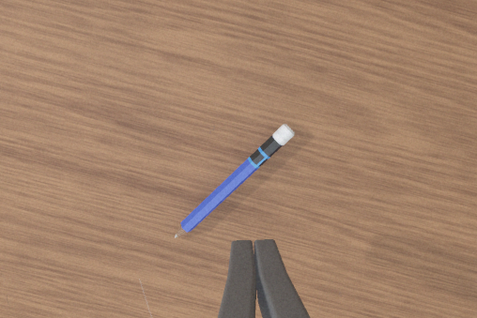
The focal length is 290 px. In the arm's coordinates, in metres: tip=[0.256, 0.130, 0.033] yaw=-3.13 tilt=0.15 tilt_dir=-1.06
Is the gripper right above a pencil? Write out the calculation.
Pencil: at (237, 178)
Spot straight below the gripper: (251, 206)
Offset right in the image ≈ -0.008 m
Offset up in the image ≈ 0.023 m
Image right, in the arm's axes = (cos(yaw), sin(yaw)) = (cos(-3.13), sin(-3.13)) = (-1.000, -0.012)
Image up, in the arm's axes = (-sin(yaw), cos(yaw)) = (0.012, -1.000)
Move = offset right × image right + offset up × image up = -0.008 × (-1.000, -0.012) + 0.023 × (0.012, -1.000) = (0.008, -0.023) m
Goal = tip + move = (0.256, 0.130) + (0.008, -0.023) = (0.264, 0.107) m
Length of the move = √(0.008² + (-0.023)²) = 0.024 m
Lined up (within 0.02 m)? 0.024 ≥ 0.02, so no
